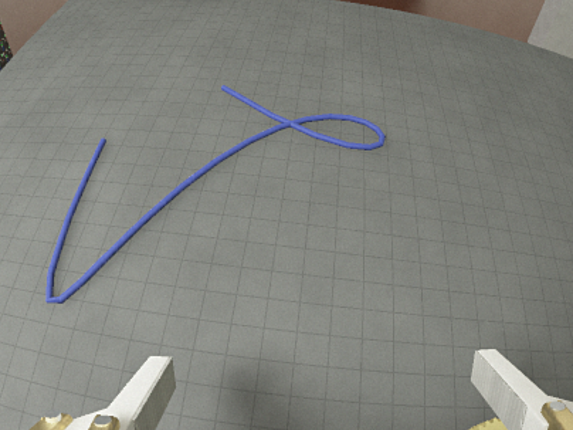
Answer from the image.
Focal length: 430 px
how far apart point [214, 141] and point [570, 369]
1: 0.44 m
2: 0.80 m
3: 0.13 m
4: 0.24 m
4
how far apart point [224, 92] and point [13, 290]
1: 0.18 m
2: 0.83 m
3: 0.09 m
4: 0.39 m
1
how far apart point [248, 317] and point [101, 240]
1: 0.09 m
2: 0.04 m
1
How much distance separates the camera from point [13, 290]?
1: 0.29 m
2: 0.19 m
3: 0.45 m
2
